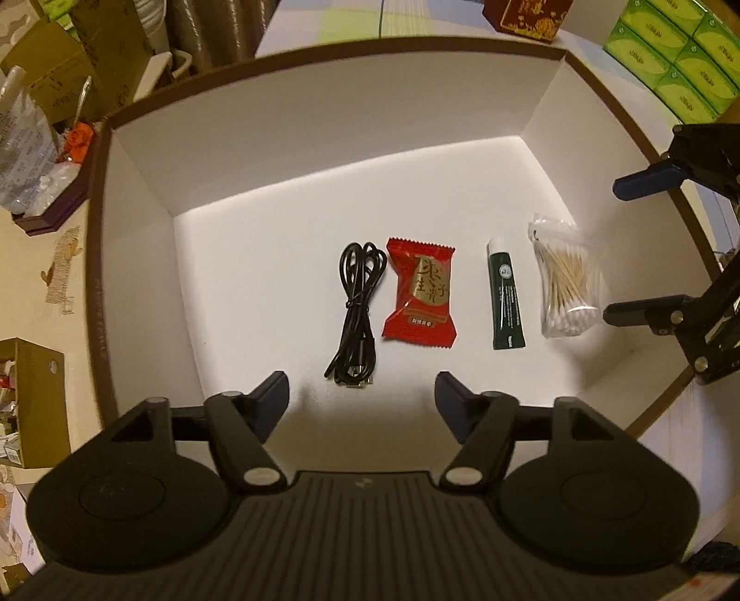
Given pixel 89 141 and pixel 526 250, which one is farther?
pixel 89 141

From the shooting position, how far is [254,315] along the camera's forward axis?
0.234 m

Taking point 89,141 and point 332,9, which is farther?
point 89,141

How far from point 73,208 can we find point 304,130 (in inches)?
27.85

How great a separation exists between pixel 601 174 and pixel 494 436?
0.885ft

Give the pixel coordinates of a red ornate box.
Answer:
(527, 18)

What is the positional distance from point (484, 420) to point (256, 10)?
1545mm

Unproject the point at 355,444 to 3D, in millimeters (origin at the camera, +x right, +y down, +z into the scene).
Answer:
(-5, 98, 211)

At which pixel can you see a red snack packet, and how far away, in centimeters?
(421, 296), 21.6 centimeters

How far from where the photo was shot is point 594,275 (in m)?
0.252

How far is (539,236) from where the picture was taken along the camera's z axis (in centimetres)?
26.2

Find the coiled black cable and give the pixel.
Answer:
(358, 315)

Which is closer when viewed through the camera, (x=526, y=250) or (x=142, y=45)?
(x=526, y=250)

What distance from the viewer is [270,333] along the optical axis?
0.231 m

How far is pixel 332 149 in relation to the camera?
10.04 inches

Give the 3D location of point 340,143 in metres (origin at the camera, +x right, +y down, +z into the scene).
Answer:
(-0.019, -0.118, 0.251)

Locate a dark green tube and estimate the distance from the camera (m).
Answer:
(505, 301), 0.239 m

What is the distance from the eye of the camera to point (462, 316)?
24.3 centimetres

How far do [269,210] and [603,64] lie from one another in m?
0.650

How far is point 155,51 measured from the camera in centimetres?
86.3

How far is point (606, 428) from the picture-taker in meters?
0.070
